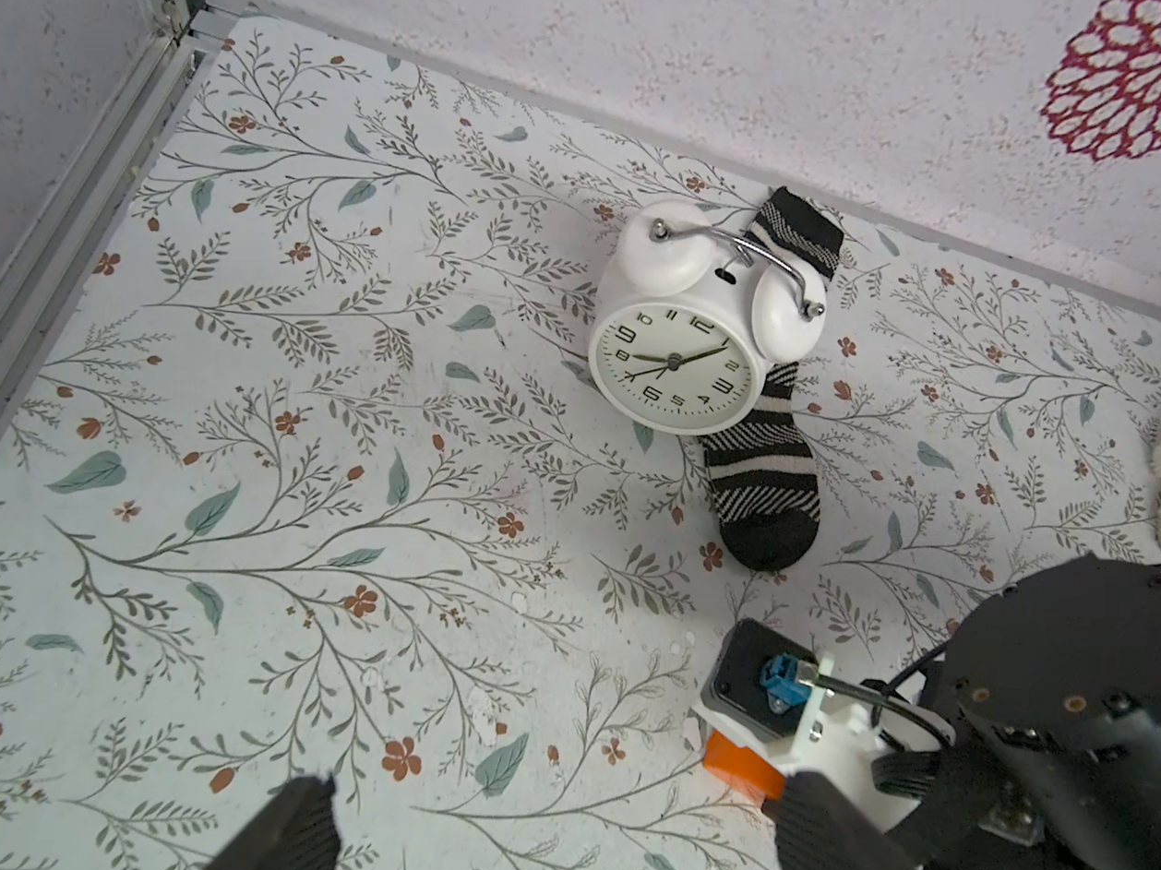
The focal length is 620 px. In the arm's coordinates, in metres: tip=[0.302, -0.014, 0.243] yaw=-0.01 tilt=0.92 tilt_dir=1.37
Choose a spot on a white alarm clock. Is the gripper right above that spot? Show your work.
White alarm clock: pixel (711, 305)
Where the gripper would land: (458, 777)
Gap right in the picture ≈ 0.099 m
Gap up in the picture ≈ 0.198 m
Picture right, in the arm's axes = (cos(yaw), sin(yaw)) = (cos(-0.01), sin(-0.01)) = (1.000, -0.010)
Picture up, in the arm's axes = (-sin(yaw), cos(yaw)) = (0.010, 1.000)
Move = gap right × picture right + gap up × picture up = 0.099 × (1.000, -0.010) + 0.198 × (0.010, 1.000) = (0.101, 0.197) m
Goal = tip + move = (0.302, -0.014) + (0.101, 0.197) = (0.403, 0.183) m
Distance to move = √(0.101² + 0.197²) = 0.221 m
Lined up (within 0.02 m)? 0.221 ≥ 0.02, so no
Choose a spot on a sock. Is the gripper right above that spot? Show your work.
Sock: pixel (760, 455)
Where the gripper would land: (458, 777)
Gap right in the picture ≈ 0.180 m
Gap up in the picture ≈ 0.177 m
Picture right, in the arm's axes = (cos(yaw), sin(yaw)) = (cos(-0.01), sin(-0.01)) = (1.000, -0.010)
Picture up, in the arm's axes = (-sin(yaw), cos(yaw)) = (0.010, 1.000)
Move = gap right × picture right + gap up × picture up = 0.180 × (1.000, -0.010) + 0.177 × (0.010, 1.000) = (0.182, 0.175) m
Goal = tip + move = (0.302, -0.014) + (0.182, 0.175) = (0.484, 0.161) m
Distance to move = √(0.182² + 0.175²) = 0.252 m
Lined up (within 0.02 m)? 0.252 ≥ 0.02, so no
